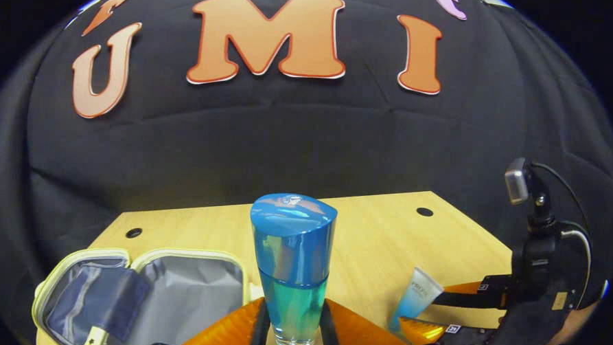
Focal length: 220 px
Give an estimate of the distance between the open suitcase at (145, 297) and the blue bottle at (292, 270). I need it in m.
0.393 m
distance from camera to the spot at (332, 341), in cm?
7.7 cm
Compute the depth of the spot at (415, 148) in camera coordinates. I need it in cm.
68.5 cm
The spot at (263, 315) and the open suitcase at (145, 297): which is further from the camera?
the open suitcase at (145, 297)
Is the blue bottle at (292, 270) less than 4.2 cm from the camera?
no
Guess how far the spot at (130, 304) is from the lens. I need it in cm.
21.1 cm
